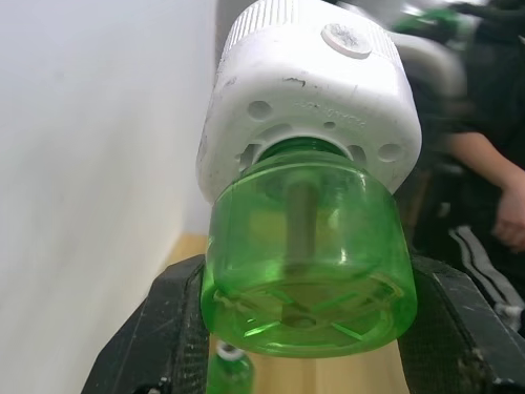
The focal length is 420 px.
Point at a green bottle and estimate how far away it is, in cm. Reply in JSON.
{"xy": [309, 277], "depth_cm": 7.2}
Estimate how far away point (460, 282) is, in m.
0.075
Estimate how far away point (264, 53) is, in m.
0.087
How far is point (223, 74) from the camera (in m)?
0.095
